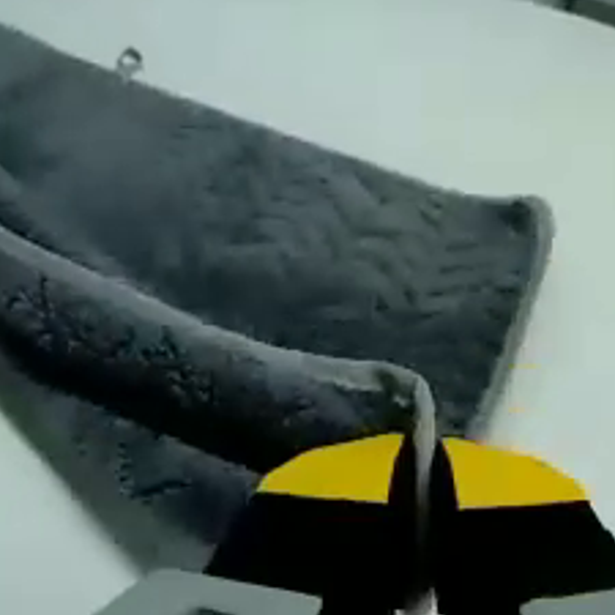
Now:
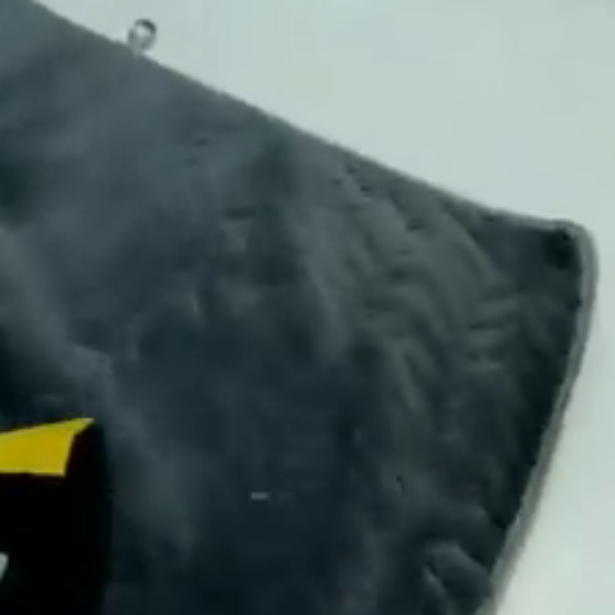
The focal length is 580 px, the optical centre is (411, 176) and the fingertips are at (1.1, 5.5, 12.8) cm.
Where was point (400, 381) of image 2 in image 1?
[363, 311]
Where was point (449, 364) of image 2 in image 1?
[413, 297]
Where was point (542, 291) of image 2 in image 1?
[501, 246]
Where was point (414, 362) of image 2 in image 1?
[380, 295]
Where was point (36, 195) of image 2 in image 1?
[36, 171]
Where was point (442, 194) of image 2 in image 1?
[408, 179]
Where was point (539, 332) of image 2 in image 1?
[500, 275]
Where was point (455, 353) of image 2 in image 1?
[419, 290]
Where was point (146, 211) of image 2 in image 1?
[133, 185]
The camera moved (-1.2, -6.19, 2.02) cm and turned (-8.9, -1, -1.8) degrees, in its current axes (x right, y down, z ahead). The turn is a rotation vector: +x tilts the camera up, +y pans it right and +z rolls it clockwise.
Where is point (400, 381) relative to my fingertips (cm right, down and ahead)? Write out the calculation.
In image 1: (363, 311)
Lens distortion: small
Corrected for the turn = (363, 311) rotated by (8.9, 1, 1.8) degrees = (371, 217)
Disparity in y = 217 - 381 = -164 px
Pixels from centre = 217 - 176 = 41 px
Depth = (focal length * move down - pixels from centre * move ahead) / disparity = (580 * (-6.19) - 41 * 2.02) / (-164) = (-3590.2 - 82.82) / (-164) = -3673.02 / (-164) = 22.4 cm
Right of the camera: about -0.5 cm
Down from the camera: about 8.3 cm
Offset = (right, down, depth) - fingertips = (-0.5, 8.3, 22.4) - (1.1, 5.5, 12.8) = (-1.6, 2.8, 9.6) cm
Is that point where the fingertips would close? no
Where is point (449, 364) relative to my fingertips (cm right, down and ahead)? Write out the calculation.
In image 1: (413, 297)
Lens distortion: small
Corrected for the turn = (413, 297) rotated by (8.9, 1, 1.8) degrees = (421, 205)
Disparity in y = 205 - 364 = -159 px
Pixels from centre = 205 - 176 = 29 px
Depth = (focal length * move down - pixels from centre * move ahead) / disparity = (580 * (-6.19) - 29 * 2.02) / (-159) = (-3590.2 - 58.58) / (-159) = -3648.78 / (-159) = 22.9 cm
Right of the camera: about 1.6 cm
Down from the camera: about 7.8 cm
Offset = (right, down, depth) - fingertips = (1.6, 7.8, 22.9) - (1.1, 5.5, 12.8) = (0.5, 2.3, 10.1) cm
Is that point where the fingertips would close? no
